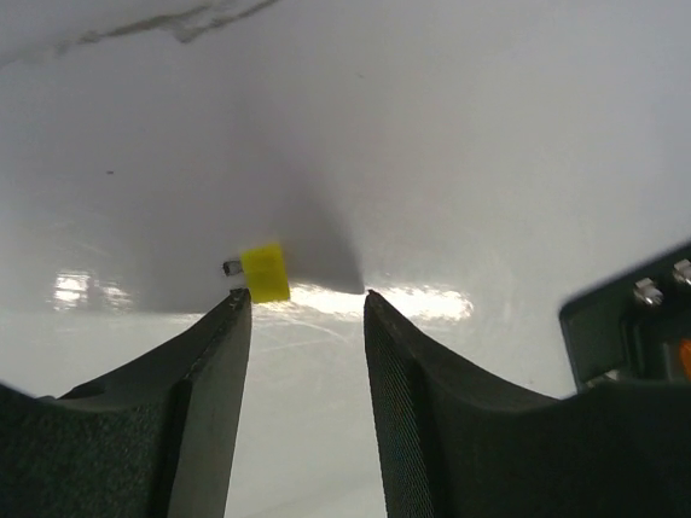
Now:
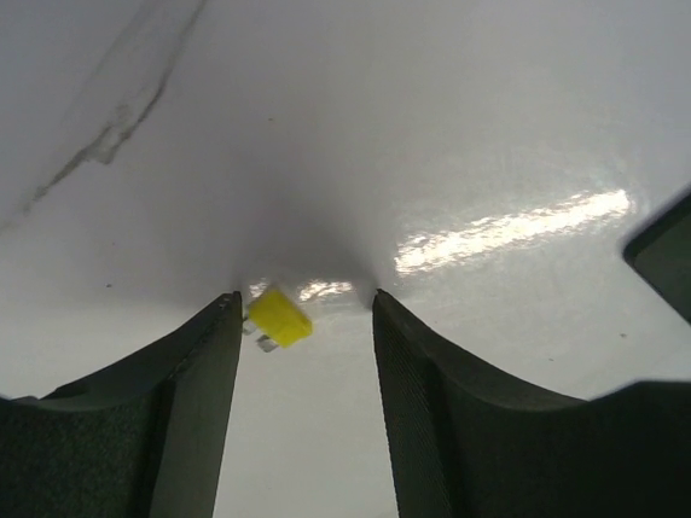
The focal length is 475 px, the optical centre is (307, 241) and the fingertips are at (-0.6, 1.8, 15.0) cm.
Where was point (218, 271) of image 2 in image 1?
[220, 220]
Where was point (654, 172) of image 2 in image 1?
[602, 250]
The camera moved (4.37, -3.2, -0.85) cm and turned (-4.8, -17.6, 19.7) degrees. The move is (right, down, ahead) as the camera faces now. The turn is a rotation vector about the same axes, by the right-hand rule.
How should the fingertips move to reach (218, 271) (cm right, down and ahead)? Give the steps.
In image 1: (220, 220)
Lens distortion: small
Without the rotation = (220, 220) rotated by (4.8, 17.6, -19.7) degrees = (355, 186)
Disparity in x = 355 - 218 = 137 px
Pixels from centre = 355 - 307 = 48 px
Depth = (focal length * move right - pixels from centre * move ahead) / disparity = (475 * 4.37 - 48 * (-0.85)) / 137 = (2075.75 - (-40.8)) / 137 = 2116.55 / 137 = 15.4 cm
Right of the camera = (x - centre x) * depth / focal length = (218 - 307) * 15.4 / 475 = -2.9 cm
Down from the camera = (y - centre y) * depth / focal length = (271 - 241) * 15.4 / 475 = 1.0 cm
From the fingertips = (right, down, depth) - fingertips = (-2.9, 1.0, 15.4) - (-0.6, 1.8, 15.0) = (-2.3, -0.8, 0.4) cm
Would closing now pinch that exact spot? maybe
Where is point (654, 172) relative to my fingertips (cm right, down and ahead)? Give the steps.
In image 1: (602, 250)
Lens distortion: small
Without the rotation = (602, 250) rotated by (4.8, 17.6, -19.7) degrees = (836, 45)
Disparity in x = 836 - 654 = 182 px
Pixels from centre = 836 - 307 = 529 px
Depth = (focal length * move right - pixels from centre * move ahead) / disparity = (475 * 4.37 - 529 * (-0.85)) / 182 = (2075.75 - (-449.65)) / 182 = 2525.4 / 182 = 13.9 cm
Right of the camera: about 10.3 cm
Down from the camera: about -2.1 cm
From the fingertips = (right, down, depth) - fingertips = (10.3, -2.1, 13.9) - (-0.6, 1.8, 15.0) = (10.9, -3.9, -1.1) cm
Would closing now pinch that exact spot? no
